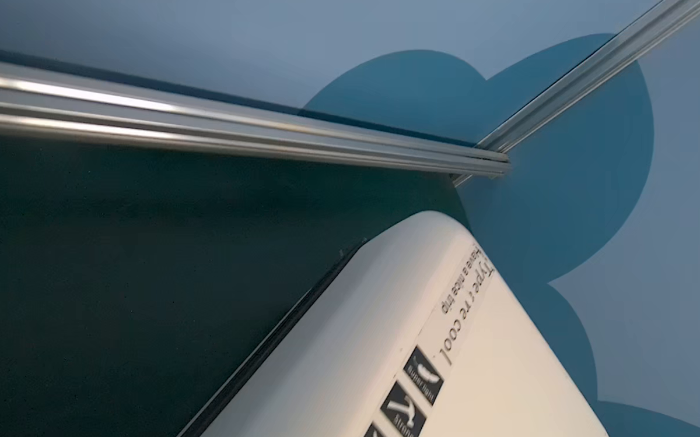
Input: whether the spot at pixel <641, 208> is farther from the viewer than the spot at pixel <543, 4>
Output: Yes
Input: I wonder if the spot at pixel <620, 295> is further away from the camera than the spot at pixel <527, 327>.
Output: Yes
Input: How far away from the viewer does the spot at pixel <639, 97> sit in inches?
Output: 24.5 inches
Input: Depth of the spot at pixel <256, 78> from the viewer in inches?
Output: 17.1 inches
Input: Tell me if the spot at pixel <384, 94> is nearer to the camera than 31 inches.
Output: Yes
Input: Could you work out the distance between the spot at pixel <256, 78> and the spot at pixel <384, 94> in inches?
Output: 6.9 inches
